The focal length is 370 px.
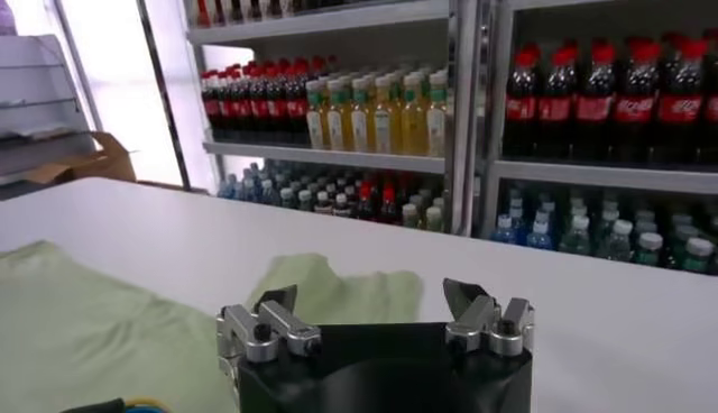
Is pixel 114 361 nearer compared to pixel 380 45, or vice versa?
pixel 114 361

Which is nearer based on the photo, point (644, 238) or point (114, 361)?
point (114, 361)

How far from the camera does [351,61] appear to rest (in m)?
1.270

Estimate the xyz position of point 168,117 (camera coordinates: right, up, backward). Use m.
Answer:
(-0.635, 0.305, -1.209)

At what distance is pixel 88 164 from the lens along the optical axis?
235.6cm

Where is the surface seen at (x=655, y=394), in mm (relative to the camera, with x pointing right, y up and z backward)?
(180, -113, -227)

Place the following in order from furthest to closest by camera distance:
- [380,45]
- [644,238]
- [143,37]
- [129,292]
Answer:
1. [143,37]
2. [380,45]
3. [644,238]
4. [129,292]

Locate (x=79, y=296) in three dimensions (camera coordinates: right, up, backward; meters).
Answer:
(-0.286, -0.087, -0.371)

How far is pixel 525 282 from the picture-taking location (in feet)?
1.098

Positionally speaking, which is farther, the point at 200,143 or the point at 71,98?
the point at 71,98

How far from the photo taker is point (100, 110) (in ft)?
8.472

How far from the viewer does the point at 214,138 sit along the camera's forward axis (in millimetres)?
1289

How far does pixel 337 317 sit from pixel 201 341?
0.365 feet

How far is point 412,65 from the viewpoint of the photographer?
117.4 cm

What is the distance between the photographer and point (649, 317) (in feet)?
0.927

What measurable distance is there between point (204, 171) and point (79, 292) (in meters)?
2.041

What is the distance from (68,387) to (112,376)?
29 millimetres

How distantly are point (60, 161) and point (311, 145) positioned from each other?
244.8 cm

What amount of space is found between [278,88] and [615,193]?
949 millimetres

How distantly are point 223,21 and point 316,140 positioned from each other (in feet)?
1.591

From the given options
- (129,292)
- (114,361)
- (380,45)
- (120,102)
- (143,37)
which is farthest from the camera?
(120,102)

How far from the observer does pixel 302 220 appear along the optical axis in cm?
48.9

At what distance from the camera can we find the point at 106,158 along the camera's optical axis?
2.475 meters
